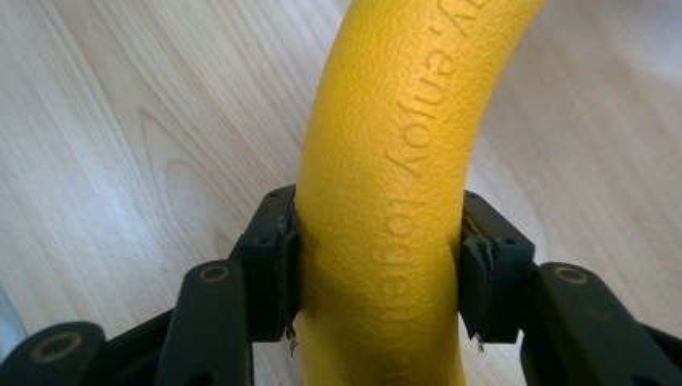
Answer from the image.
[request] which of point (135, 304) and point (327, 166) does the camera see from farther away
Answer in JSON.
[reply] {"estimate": "point (135, 304)"}
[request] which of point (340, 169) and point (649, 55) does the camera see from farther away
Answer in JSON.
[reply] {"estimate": "point (649, 55)"}
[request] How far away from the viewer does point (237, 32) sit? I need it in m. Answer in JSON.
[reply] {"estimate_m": 0.171}
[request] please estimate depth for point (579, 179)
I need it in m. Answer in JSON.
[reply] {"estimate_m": 0.162}
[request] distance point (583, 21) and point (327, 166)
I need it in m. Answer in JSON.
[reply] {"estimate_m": 0.171}
